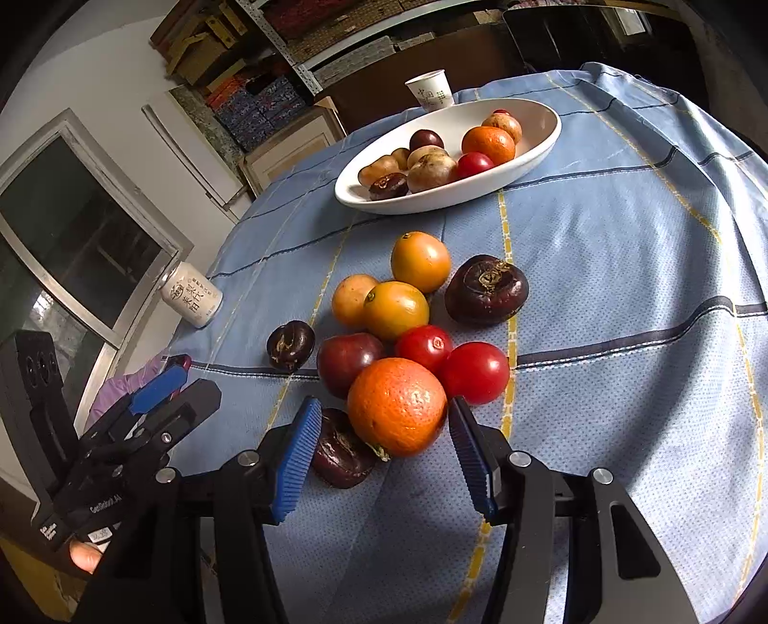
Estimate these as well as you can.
- Plotting raw top-origin pixel (x, y) centers on a standard y-up chart, which point sits nearer the chart's top, the orange-brown fruit at (492, 141) or the orange at (396, 402)?
- the orange
- A helper must lay a rope straight from the camera to one object. Which requires the longest rope, the paper cup at (430, 87) or the orange at (396, 402)?
- the paper cup
